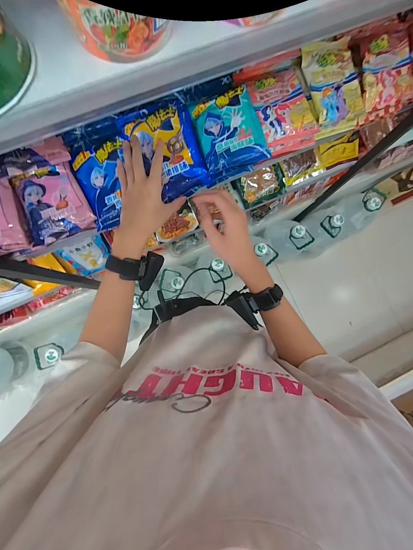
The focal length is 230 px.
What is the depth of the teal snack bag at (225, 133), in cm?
47.8
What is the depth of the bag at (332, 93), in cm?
52.8
